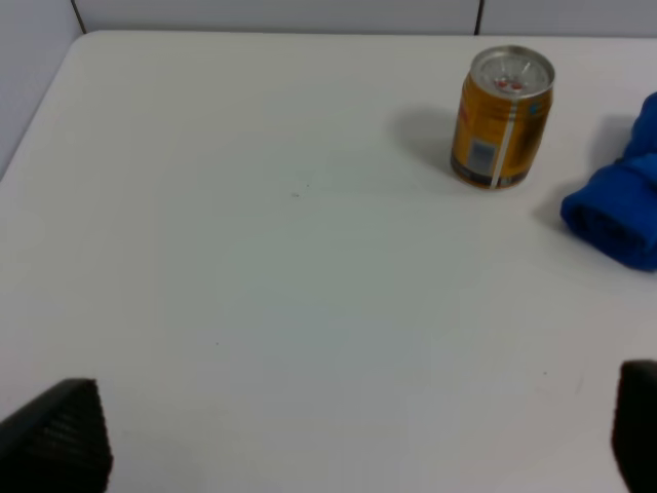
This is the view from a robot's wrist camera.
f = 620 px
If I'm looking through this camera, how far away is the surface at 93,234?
Estimated at 468 mm.

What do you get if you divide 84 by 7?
84 divided by 7 is 12.

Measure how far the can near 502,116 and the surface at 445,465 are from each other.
Best guess: 244 mm.

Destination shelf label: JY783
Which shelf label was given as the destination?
The destination shelf label is JY783.

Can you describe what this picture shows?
An orange drink can and a bunched-up blue cloth sit on a white table, with dark gripper fingers at the lower left and right edges.

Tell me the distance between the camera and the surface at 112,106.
565 mm or so.

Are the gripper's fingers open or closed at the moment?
The gripper is open, with its fingers wide apart.

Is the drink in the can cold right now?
Can't tell from a photo.

